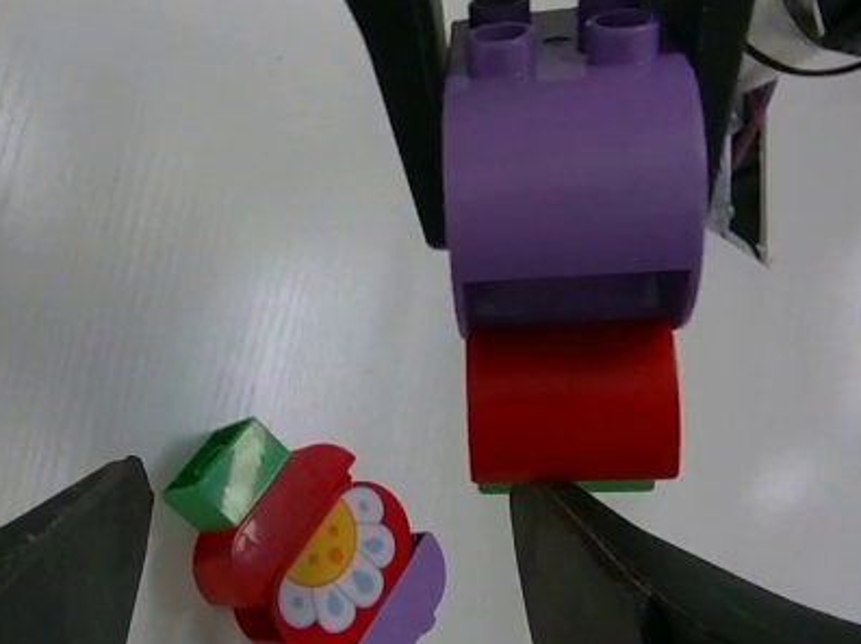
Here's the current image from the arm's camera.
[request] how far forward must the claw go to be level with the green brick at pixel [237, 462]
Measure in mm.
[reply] 72
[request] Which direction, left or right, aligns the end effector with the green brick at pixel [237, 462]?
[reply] left
